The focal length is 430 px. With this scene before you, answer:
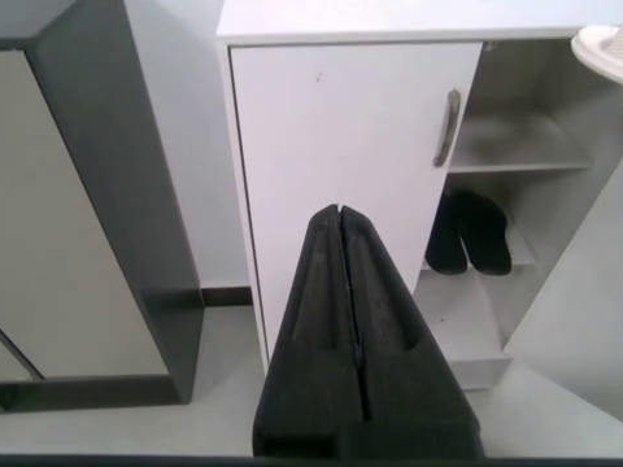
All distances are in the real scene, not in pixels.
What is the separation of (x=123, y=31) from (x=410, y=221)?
0.48 m

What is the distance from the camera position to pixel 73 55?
460mm

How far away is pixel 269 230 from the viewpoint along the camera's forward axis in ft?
1.79

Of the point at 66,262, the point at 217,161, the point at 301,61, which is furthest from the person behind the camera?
the point at 217,161

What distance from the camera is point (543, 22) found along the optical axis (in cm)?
39.9

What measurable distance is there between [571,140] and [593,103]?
64mm

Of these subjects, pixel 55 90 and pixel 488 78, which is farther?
pixel 488 78

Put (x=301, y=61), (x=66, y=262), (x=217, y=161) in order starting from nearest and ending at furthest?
(x=301, y=61) → (x=66, y=262) → (x=217, y=161)

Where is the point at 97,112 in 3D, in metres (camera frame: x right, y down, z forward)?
(-0.260, -0.147, 0.518)

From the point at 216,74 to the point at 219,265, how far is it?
47.2 centimetres

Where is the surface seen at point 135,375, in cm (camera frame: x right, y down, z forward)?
(-33.6, 27.1, 80.6)

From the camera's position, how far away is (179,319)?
862 millimetres

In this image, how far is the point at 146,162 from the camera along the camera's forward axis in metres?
0.69

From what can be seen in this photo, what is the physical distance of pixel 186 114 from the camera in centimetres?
73.7

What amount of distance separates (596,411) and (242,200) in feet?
3.05

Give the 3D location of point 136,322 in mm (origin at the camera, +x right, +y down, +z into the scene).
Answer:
(-279, 142, 676)

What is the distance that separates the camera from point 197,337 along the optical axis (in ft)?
3.34

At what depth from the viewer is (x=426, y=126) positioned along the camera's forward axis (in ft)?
1.52

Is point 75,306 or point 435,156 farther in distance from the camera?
point 75,306

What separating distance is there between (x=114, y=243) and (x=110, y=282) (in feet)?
0.25

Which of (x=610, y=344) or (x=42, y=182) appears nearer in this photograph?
(x=42, y=182)

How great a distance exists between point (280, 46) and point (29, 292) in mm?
515

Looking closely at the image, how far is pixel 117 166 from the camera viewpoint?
22.54 inches
